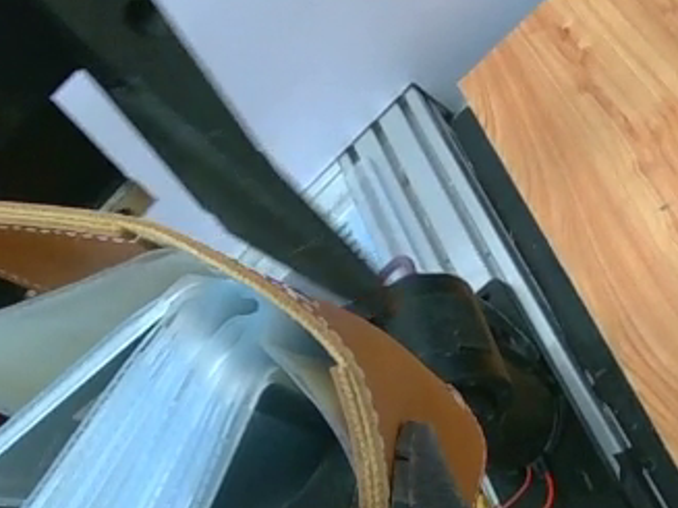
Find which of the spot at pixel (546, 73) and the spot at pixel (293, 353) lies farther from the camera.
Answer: The spot at pixel (546, 73)
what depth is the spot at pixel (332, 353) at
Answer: 12.2 cm
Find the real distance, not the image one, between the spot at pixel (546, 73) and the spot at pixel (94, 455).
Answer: 55.8 cm
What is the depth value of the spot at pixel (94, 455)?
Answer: 12.7 cm
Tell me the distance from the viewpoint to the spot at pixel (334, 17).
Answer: 66.8 cm
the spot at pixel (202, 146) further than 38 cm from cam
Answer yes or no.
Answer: No
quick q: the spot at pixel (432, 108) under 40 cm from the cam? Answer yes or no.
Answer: No
